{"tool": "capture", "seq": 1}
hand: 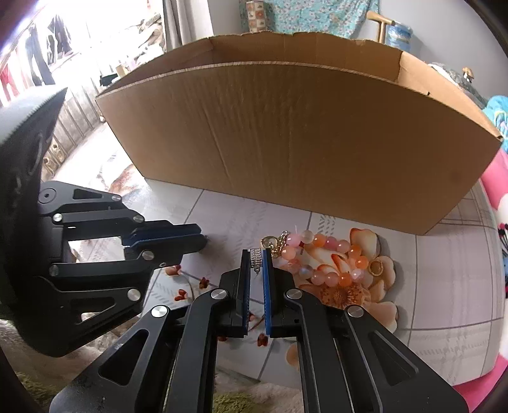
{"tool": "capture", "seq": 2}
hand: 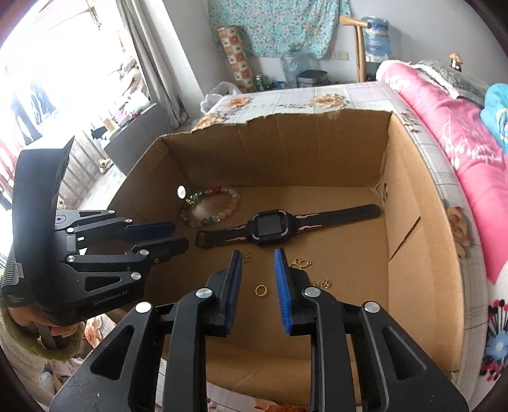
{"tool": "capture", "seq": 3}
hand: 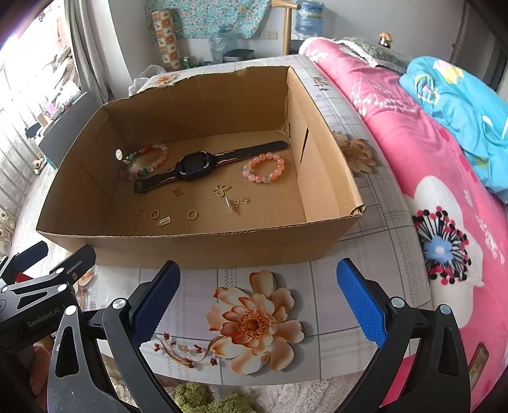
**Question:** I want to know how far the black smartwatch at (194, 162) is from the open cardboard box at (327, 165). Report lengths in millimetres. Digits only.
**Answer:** 181

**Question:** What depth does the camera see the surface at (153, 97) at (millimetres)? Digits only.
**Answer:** 217

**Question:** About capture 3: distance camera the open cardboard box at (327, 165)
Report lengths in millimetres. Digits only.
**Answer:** 141

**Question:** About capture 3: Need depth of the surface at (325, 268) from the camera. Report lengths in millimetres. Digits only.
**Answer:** 193

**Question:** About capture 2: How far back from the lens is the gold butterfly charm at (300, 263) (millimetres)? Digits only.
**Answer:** 200

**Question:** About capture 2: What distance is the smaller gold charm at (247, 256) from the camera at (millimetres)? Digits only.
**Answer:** 220

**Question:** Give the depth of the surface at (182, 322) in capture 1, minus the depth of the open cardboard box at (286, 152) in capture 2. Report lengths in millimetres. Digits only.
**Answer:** -158

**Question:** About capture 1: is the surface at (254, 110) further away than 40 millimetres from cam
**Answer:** yep

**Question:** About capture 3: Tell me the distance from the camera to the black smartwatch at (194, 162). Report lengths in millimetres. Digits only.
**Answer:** 251

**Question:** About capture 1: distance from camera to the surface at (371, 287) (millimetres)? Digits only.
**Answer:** 114

